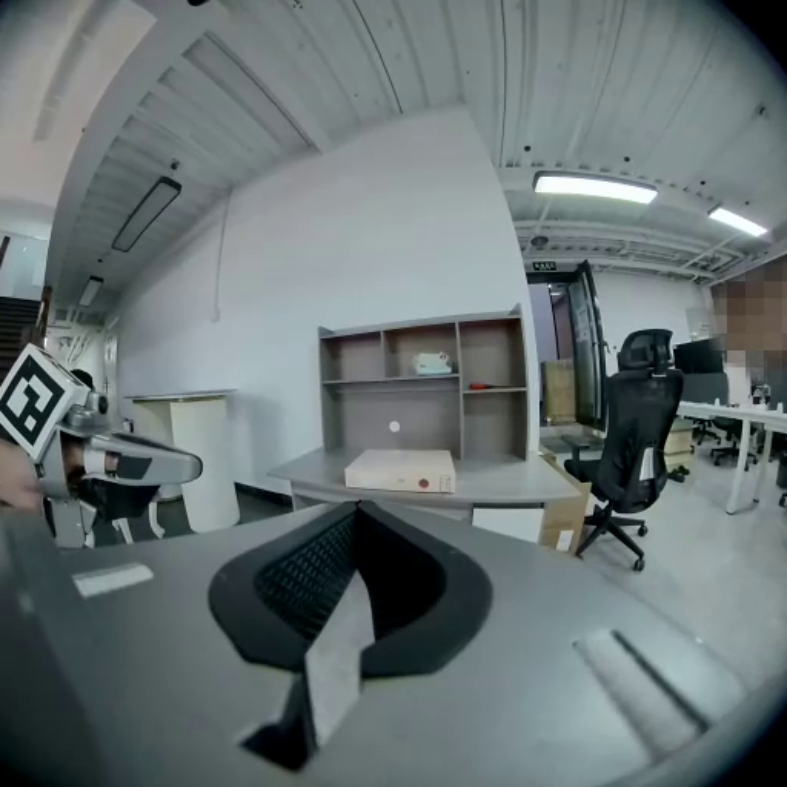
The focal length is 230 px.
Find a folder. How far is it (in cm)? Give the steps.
Location: (400, 471)
Opposite edges: (345, 469), (455, 472)
Size in the image = sqrt((455 - 345)^2 + (472 - 469)^2) = 110 px
Actual size: about 32.3 cm
Distance = focal length * actual size / size in the image = 230 * 32.3 / 110 = 67.5 cm
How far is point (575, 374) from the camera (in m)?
2.80
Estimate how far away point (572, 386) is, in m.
2.83
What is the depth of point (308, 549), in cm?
6.8
